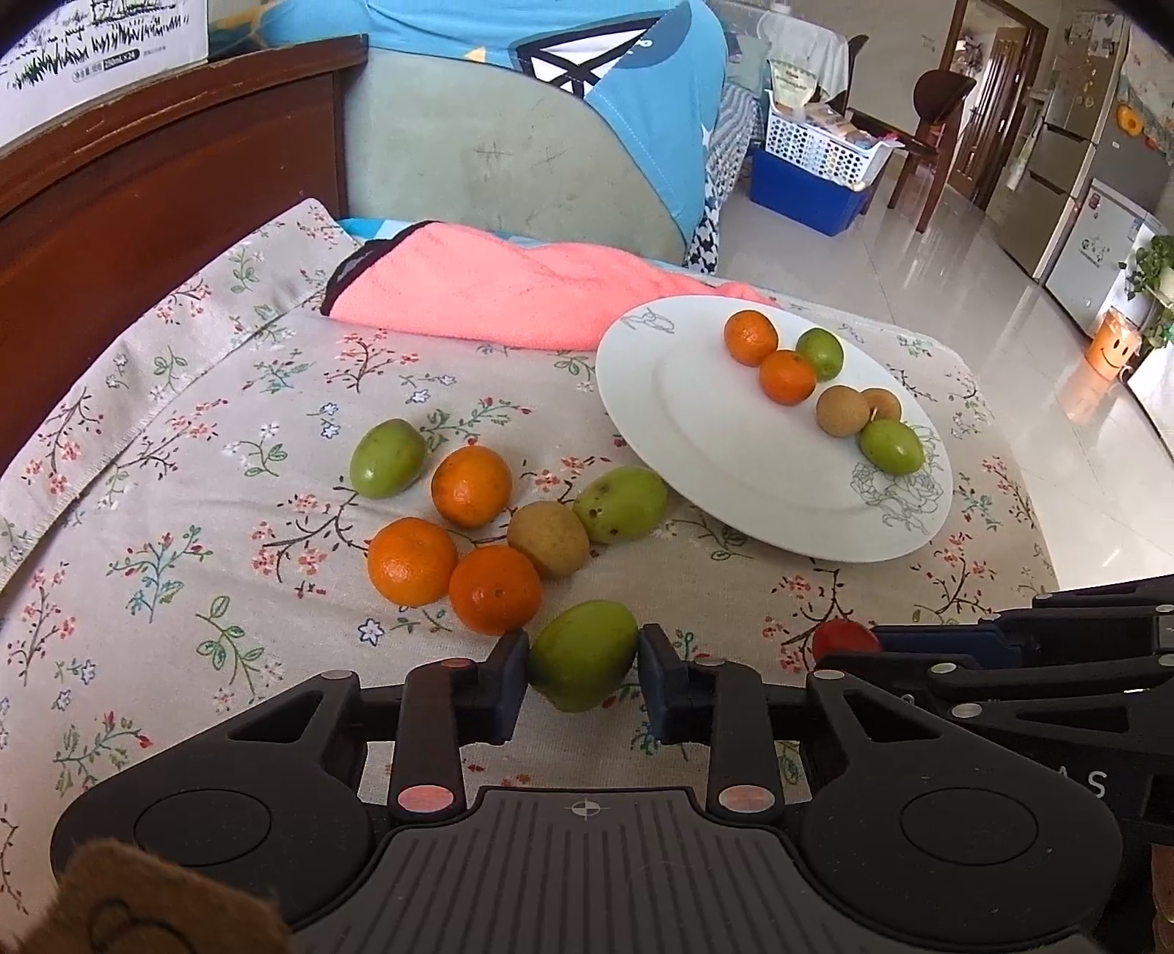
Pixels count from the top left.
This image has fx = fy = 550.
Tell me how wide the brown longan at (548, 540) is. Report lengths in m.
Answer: 0.031m
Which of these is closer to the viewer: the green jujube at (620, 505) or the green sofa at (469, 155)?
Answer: the green jujube
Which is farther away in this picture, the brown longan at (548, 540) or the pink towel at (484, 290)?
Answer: the pink towel
